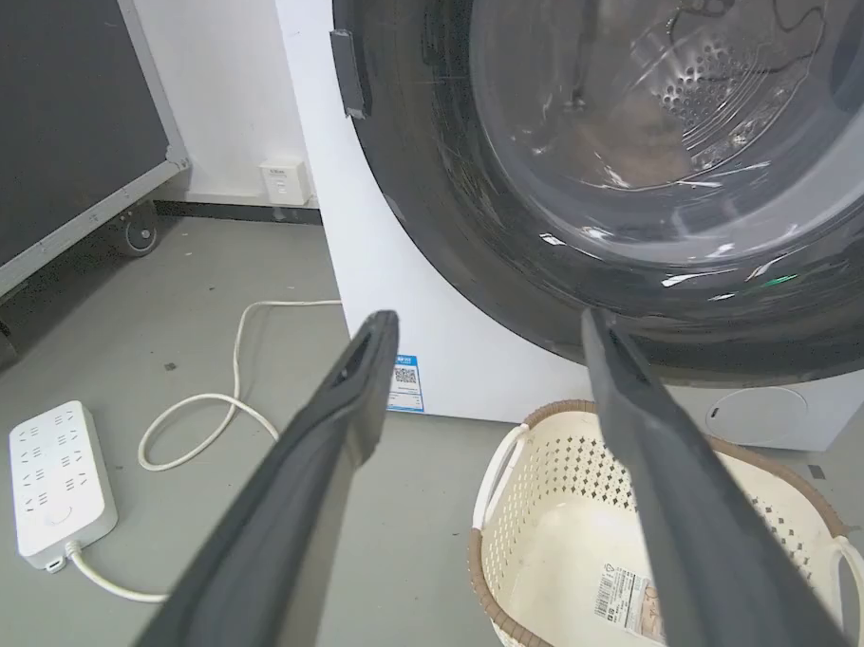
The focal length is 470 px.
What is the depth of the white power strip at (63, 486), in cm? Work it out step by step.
Actual span ≈ 11.0 cm
Endpoints: (14, 499), (106, 475)
Span in pixels = √((106 - 14)² + (499 - 475)²) = 95 px
Distance from the camera = focal length × actual span / span in pixels = 470 × 11.0 / 95 = 54.4 cm
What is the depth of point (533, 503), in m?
0.543
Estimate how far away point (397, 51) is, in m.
0.345
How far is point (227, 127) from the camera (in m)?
1.022
